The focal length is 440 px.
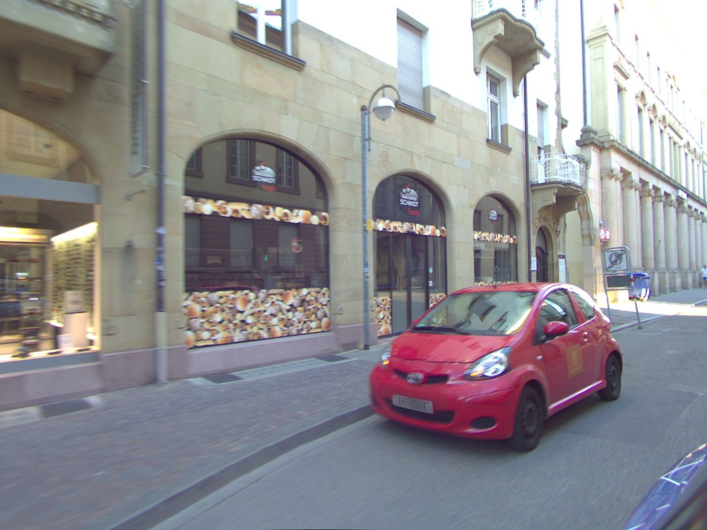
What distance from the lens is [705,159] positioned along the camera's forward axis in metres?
40.5

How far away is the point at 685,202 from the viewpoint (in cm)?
3409

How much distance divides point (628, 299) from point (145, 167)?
22.3m

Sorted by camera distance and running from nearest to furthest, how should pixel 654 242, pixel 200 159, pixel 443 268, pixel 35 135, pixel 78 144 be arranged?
pixel 78 144 → pixel 35 135 → pixel 200 159 → pixel 443 268 → pixel 654 242

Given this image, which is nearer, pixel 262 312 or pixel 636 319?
pixel 262 312

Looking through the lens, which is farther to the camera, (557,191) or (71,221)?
(557,191)

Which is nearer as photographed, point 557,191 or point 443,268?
point 443,268

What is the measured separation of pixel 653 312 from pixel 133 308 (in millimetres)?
17855

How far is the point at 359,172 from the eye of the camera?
8787 mm

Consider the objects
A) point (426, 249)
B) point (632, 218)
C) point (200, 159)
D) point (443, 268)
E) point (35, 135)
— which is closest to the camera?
point (35, 135)

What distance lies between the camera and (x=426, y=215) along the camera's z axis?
11926 millimetres

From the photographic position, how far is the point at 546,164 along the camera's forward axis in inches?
635

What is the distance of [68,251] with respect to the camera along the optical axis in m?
7.89

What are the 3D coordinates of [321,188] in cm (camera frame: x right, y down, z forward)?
(-66, -146, 873)

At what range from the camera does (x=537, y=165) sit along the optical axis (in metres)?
14.8

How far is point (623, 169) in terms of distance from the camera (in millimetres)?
21770

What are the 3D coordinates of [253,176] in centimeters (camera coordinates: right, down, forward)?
(-168, -142, 723)

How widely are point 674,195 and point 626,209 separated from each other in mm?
9885

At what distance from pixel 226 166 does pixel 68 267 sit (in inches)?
143

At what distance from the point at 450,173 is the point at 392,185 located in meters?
1.57

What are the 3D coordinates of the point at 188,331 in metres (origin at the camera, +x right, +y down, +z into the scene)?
(-2.47, 0.96, 6.39)

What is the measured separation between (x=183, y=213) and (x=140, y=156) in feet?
3.24

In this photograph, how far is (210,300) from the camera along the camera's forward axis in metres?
6.61
